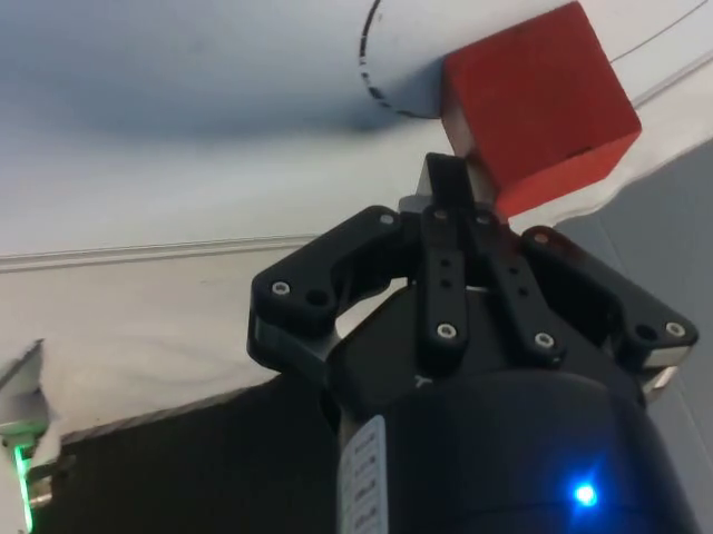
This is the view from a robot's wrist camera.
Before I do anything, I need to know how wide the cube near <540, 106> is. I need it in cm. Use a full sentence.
The real-world width of the cube near <540, 106> is close to 4.7 centimetres.
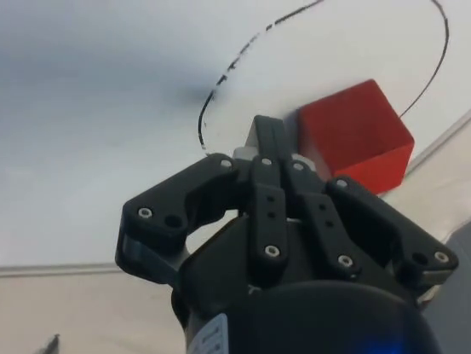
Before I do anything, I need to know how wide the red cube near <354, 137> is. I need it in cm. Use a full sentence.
The real-world width of the red cube near <354, 137> is close to 4.9 centimetres.
